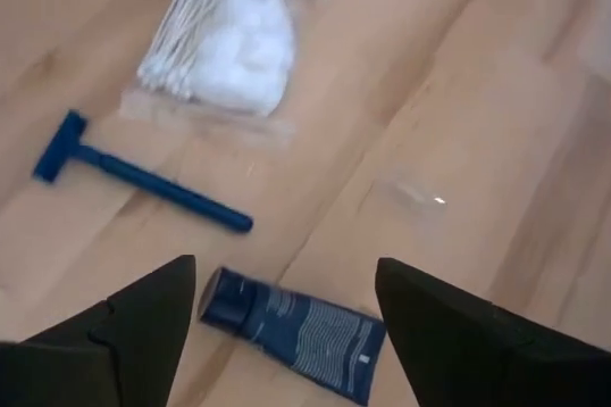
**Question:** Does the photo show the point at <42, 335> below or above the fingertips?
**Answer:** Below

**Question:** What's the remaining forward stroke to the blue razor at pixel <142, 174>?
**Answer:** Around 8.7 centimetres

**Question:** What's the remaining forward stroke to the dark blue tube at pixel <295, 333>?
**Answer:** Around 4.9 centimetres

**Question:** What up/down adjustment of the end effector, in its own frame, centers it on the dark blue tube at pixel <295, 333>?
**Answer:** 6.4 centimetres down

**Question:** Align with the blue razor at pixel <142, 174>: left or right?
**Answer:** Left

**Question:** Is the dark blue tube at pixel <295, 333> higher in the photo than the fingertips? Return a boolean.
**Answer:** False

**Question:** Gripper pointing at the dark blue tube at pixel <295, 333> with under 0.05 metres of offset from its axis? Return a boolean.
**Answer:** False

